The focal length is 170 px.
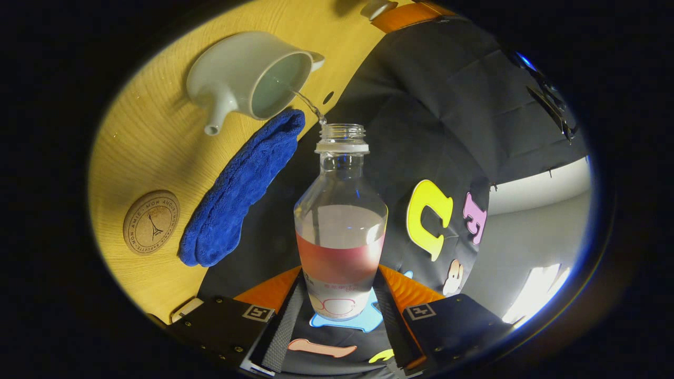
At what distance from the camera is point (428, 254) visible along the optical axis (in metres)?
0.627

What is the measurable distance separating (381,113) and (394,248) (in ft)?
2.177

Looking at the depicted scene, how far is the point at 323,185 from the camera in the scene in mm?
95

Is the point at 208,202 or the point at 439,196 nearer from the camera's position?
the point at 208,202

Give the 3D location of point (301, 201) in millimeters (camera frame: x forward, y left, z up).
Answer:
(98, 22, -5)

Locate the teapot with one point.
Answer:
[248, 79]

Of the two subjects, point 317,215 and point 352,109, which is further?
point 352,109

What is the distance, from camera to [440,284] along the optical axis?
627 millimetres

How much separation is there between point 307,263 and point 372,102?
80.8 centimetres

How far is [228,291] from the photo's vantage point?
344 mm

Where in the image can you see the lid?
[376,8]

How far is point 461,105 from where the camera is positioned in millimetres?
509

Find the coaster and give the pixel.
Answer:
(152, 222)

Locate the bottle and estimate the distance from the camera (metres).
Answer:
(339, 226), 0.085 metres

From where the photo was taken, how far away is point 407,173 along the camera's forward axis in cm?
65.8

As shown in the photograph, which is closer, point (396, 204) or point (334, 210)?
point (334, 210)

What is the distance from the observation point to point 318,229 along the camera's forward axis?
0.284ft

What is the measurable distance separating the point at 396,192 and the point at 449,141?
1.872ft

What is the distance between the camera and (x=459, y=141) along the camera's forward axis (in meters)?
0.790

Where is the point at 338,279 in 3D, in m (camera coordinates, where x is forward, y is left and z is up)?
(0.094, 0.000, -0.061)

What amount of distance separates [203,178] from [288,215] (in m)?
0.311
